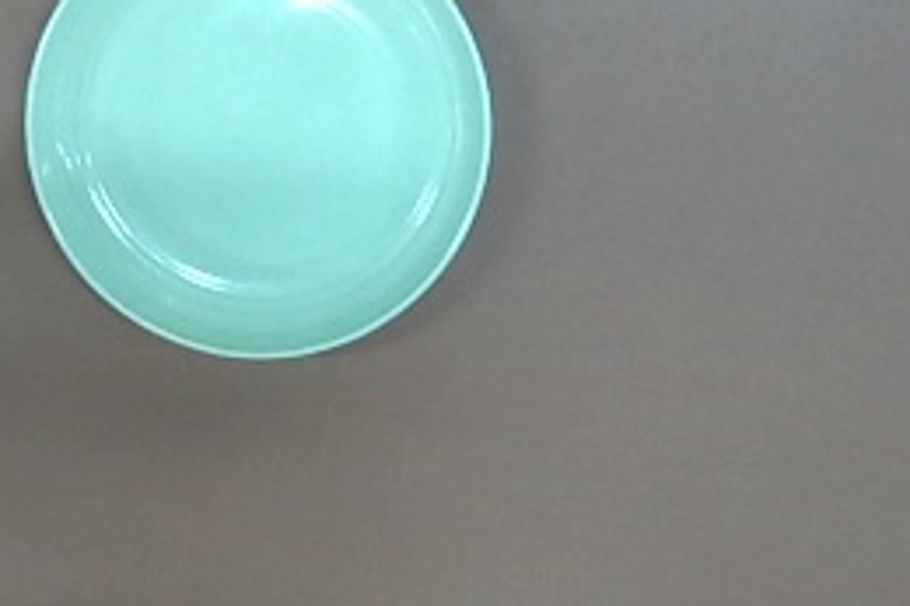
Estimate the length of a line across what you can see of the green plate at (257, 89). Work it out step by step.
Physical span ≈ 19.7 cm
Edges: (26, 126), (488, 126)
Span in the image = 488 − 26 = 462 px
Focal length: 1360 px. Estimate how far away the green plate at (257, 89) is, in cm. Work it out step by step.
Distance = focal length × physical span ÷ span in the image = 1360 × 19.7 ÷ 462 = 58.0 cm
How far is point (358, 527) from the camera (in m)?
0.632
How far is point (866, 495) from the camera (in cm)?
61.6
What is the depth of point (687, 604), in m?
0.630
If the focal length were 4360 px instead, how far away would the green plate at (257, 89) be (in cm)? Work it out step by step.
Distance = focal length × physical span ÷ span in the image = 4360 × 19.7 ÷ 462 = 185.9 cm
